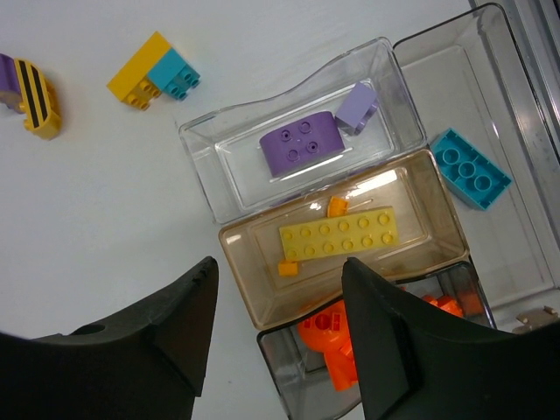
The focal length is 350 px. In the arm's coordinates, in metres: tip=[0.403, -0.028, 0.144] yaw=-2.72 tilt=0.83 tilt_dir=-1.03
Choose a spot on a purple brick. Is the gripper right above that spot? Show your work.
Purple brick: pixel (10, 94)
Going straight down, the gripper lands at: (303, 236)
Offset right in the picture ~ -0.242 m
Offset up in the picture ~ 0.123 m
Picture right, in the arm's axes = (cos(yaw), sin(yaw)) = (cos(-2.72), sin(-2.72)) = (-0.912, -0.409)
Picture up, in the arm's axes = (-sin(yaw), cos(yaw)) = (0.409, -0.912)
Move = offset right * picture right + offset up * picture up = -0.242 * (-0.912, -0.409) + 0.123 * (0.409, -0.912) = (0.271, -0.013) m
New position = tip + move = (0.403, -0.028) + (0.271, -0.013) = (0.674, -0.041) m
Distance to move = sqrt(0.271**2 + (-0.013)**2) = 0.271 m
Lined up (within 0.02 m)? 0.271 >= 0.02, so no
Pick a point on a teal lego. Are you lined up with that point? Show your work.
Teal lego: pixel (171, 74)
Going straight down, the gripper lands at: (303, 236)
Offset right in the picture ~ -0.105 m
Offset up in the picture ~ 0.135 m
Picture right, in the arm's axes = (cos(yaw), sin(yaw)) = (cos(-2.72), sin(-2.72)) = (-0.912, -0.409)
Picture up, in the arm's axes = (-sin(yaw), cos(yaw)) = (0.409, -0.912)
Move = offset right * picture right + offset up * picture up = -0.105 * (-0.912, -0.409) + 0.135 * (0.409, -0.912) = (0.151, -0.080) m
New position = tip + move = (0.403, -0.028) + (0.151, -0.080) = (0.554, -0.108) m
Distance to move = sqrt(0.151**2 + (-0.080)**2) = 0.171 m
Lined up (within 0.02 m)? 0.171 >= 0.02, so no
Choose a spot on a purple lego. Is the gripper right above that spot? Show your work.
Purple lego: pixel (310, 139)
Going straight down, the gripper lands at: (303, 236)
Offset right in the picture ~ 0.008 m
Offset up in the picture ~ 0.076 m
Picture right, in the arm's axes = (cos(yaw), sin(yaw)) = (cos(-2.72), sin(-2.72)) = (-0.912, -0.409)
Picture up, in the arm's axes = (-sin(yaw), cos(yaw)) = (0.409, -0.912)
Move = offset right * picture right + offset up * picture up = 0.008 * (-0.912, -0.409) + 0.076 * (0.409, -0.912) = (0.024, -0.073) m
New position = tip + move = (0.403, -0.028) + (0.024, -0.073) = (0.427, -0.101) m
Distance to move = sqrt(0.024**2 + (-0.073)**2) = 0.077 m
Lined up (within 0.02 m)? 0.077 >= 0.02, so no
